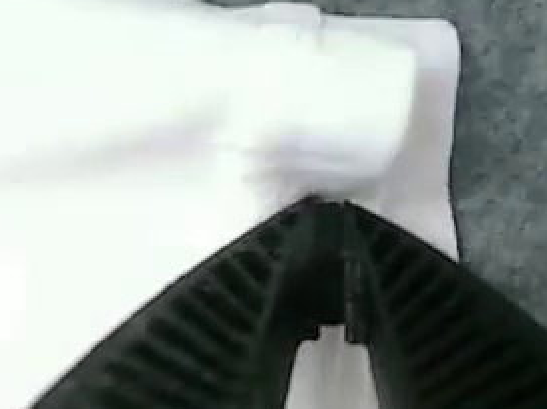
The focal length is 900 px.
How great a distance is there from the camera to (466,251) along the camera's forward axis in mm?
132

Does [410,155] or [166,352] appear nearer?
[166,352]

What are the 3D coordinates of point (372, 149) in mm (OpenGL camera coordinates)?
(13, 7, -120)

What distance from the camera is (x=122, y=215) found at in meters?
0.128

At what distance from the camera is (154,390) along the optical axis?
98 mm

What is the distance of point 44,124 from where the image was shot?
12.4 cm

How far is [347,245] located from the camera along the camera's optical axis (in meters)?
0.121

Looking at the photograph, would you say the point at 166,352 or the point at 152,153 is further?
the point at 152,153

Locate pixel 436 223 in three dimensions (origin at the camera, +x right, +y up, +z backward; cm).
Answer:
(2.3, -0.3, -13.0)

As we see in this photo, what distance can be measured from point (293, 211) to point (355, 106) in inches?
0.68

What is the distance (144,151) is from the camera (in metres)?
0.125

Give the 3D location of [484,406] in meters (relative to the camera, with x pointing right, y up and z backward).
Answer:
(0.021, -0.021, -0.093)

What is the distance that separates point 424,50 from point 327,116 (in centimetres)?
1.7

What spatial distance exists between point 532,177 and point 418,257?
0.081 ft

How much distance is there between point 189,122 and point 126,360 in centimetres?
3.4

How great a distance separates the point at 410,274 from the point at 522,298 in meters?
0.029

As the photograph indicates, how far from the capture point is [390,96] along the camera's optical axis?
118 millimetres

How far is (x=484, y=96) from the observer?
0.125 m

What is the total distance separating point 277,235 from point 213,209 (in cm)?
1.1

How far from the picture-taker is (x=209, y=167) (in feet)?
0.412
